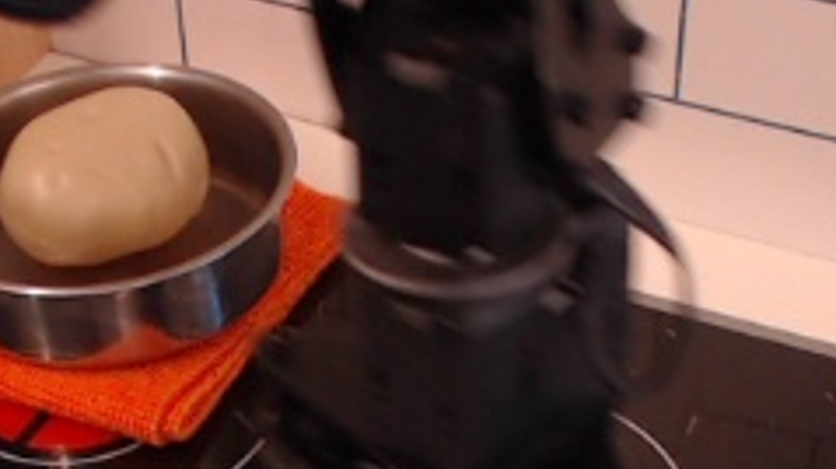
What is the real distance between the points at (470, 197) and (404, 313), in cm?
2.9
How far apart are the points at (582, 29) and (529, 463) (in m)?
0.081
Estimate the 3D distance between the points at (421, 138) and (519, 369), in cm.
4.9
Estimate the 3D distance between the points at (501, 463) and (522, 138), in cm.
6.3
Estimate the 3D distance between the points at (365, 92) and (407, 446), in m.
0.069
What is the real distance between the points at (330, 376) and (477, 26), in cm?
8.6
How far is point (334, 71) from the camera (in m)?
0.353
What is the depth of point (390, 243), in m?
0.359
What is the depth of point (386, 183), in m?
0.352
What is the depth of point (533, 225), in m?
0.362
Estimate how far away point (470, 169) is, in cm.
34.3
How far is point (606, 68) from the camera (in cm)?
35.1
